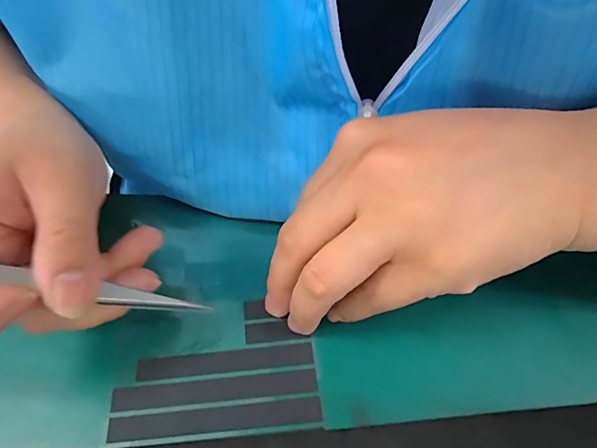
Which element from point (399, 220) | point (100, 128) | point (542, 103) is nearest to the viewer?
point (399, 220)

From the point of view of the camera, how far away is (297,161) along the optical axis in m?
0.217

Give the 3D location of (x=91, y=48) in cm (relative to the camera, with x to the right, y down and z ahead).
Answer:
(-10.0, -8.5, 20.1)

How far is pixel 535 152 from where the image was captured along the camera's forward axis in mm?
160

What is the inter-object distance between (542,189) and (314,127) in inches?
3.88

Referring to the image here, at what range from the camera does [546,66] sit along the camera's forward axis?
0.575 feet

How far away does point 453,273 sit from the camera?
153mm

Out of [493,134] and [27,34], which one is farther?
[27,34]

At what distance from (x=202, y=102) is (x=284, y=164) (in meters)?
0.051

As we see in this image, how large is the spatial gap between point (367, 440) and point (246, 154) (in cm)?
14.1

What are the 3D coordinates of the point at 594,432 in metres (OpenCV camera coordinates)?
(0.110, 0.078, 0.169)

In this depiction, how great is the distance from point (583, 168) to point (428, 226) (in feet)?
0.194

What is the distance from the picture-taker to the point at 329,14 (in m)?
0.148

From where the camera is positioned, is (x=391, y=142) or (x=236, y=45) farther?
(x=236, y=45)

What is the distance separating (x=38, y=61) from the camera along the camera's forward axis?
202 millimetres

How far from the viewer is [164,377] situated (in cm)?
19.2

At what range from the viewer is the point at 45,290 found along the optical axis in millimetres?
146

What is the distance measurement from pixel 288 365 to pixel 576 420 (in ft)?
0.371

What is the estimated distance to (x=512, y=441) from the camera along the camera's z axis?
0.553ft

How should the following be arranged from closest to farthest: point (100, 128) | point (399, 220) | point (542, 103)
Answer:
point (399, 220) → point (542, 103) → point (100, 128)

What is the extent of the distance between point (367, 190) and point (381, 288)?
4.0cm

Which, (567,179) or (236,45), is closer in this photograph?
(567,179)

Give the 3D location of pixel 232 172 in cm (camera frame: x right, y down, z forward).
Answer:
(-3.5, -2.7, 22.4)
